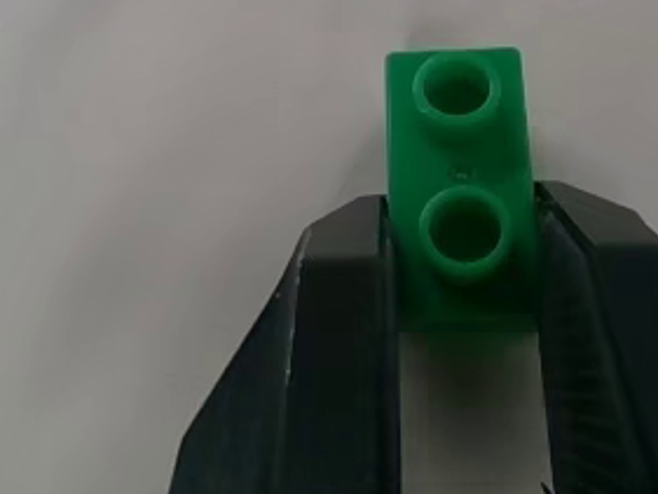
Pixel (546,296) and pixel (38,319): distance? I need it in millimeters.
60 mm.
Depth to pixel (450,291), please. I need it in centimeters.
9.1 cm.
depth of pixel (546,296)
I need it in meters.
0.085 m.
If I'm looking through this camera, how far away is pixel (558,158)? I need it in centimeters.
11.4 cm.
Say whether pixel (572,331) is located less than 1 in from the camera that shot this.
No.
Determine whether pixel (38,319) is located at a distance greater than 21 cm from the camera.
No.
